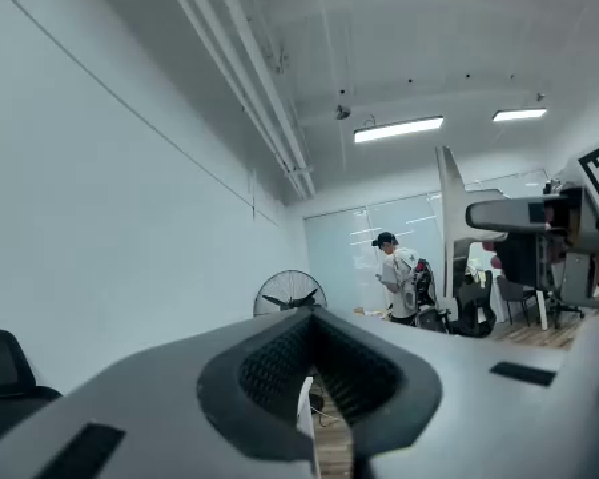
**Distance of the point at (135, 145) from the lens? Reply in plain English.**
From the lens, the point at (135, 145) is about 79.1 centimetres away.

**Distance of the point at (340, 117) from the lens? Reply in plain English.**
From the lens, the point at (340, 117) is about 184.1 centimetres away.

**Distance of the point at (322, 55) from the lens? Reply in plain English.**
From the lens, the point at (322, 55) is about 192.5 centimetres away.

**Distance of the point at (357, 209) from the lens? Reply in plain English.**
From the lens, the point at (357, 209) is about 328.5 centimetres away.

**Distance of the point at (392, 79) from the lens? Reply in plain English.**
From the lens, the point at (392, 79) is about 223.8 centimetres away.

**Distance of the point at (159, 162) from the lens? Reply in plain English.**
From the lens, the point at (159, 162) is about 96.1 centimetres away.

